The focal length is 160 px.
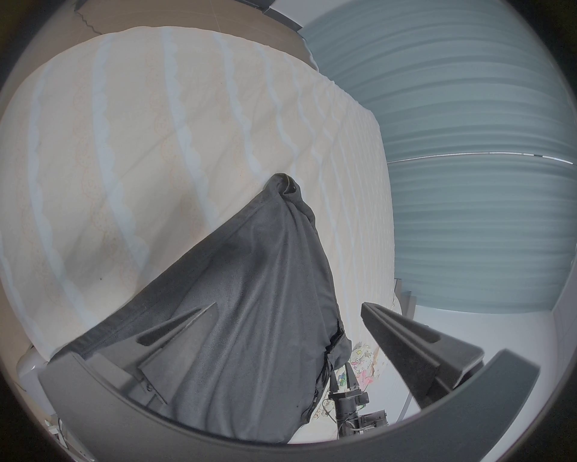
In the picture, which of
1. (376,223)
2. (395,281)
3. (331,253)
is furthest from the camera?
(395,281)

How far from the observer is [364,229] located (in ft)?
1.58

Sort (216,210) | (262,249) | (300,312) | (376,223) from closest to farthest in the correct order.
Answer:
(216,210), (262,249), (300,312), (376,223)

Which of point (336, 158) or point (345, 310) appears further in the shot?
point (345, 310)

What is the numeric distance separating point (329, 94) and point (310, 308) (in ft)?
1.71

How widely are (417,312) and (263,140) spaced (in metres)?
2.25

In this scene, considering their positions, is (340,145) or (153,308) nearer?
(153,308)

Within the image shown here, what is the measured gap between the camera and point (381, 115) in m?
0.99

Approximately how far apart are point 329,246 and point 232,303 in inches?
8.45

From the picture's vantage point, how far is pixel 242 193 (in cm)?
17.2

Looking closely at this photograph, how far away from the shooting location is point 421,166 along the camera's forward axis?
0.98 m

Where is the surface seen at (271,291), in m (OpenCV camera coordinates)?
(-0.021, 0.079, 0.195)

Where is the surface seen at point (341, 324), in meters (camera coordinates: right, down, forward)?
(0.138, 0.242, 0.353)

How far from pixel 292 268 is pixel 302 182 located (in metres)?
0.14

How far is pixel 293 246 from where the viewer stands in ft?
0.72

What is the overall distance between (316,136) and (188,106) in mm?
237

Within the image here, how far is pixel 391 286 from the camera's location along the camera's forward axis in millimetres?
1082

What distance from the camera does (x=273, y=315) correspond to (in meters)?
0.20

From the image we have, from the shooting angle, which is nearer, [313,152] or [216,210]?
[216,210]

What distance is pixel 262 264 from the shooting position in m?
0.19

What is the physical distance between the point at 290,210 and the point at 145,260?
0.18m

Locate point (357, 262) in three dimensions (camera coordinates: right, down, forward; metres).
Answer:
(0.211, 0.095, 0.442)

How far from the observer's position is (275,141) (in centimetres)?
20.5
